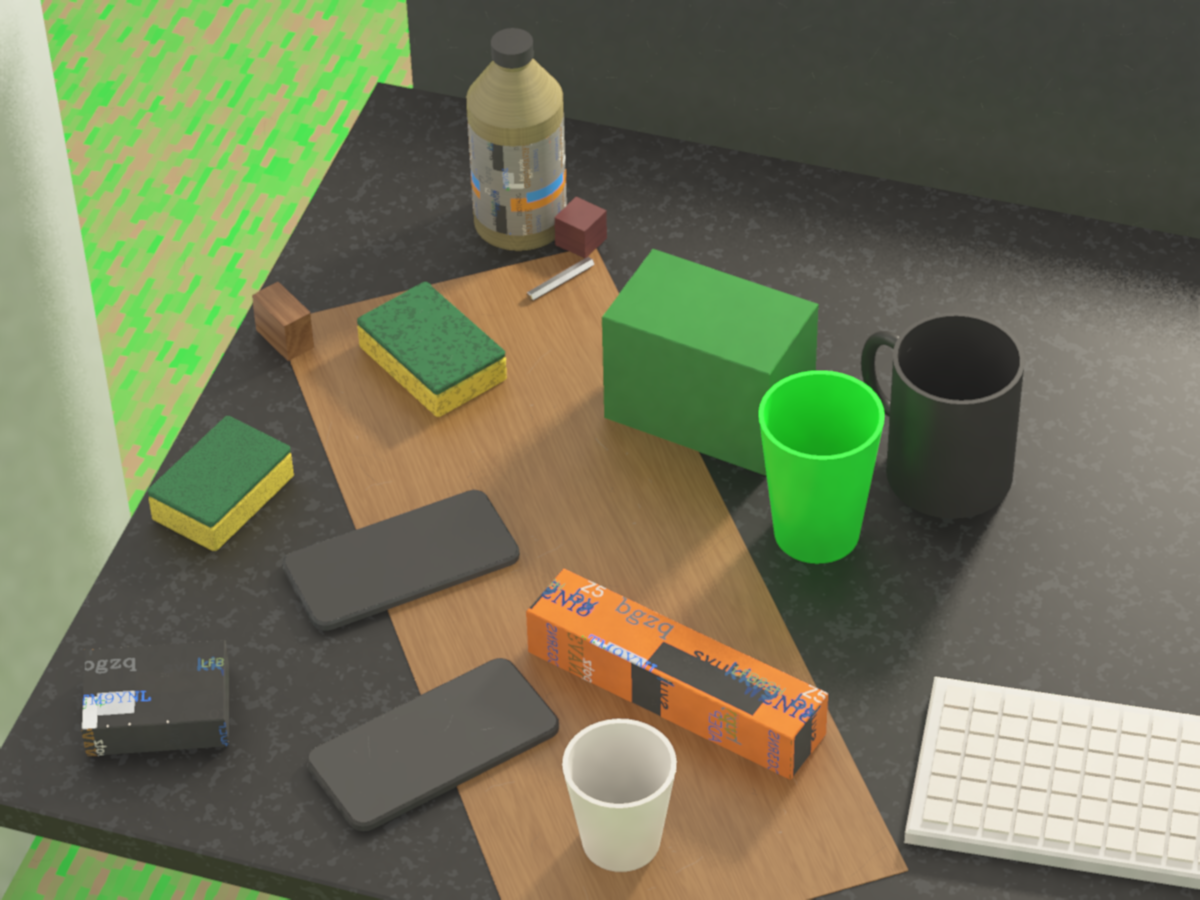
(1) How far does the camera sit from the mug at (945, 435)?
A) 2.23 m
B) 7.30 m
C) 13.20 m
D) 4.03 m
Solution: A
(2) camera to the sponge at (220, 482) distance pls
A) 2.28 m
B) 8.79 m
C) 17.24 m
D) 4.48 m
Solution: A
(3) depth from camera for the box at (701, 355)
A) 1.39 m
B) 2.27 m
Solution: B
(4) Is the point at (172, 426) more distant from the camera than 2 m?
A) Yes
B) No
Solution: A
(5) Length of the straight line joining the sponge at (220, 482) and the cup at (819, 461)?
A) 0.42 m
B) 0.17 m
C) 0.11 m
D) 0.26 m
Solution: A
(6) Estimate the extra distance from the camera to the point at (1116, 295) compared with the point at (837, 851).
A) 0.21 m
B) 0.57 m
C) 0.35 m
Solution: C
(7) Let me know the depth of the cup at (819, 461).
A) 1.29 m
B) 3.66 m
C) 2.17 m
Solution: C
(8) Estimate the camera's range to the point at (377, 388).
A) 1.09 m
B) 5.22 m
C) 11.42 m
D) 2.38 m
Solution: D
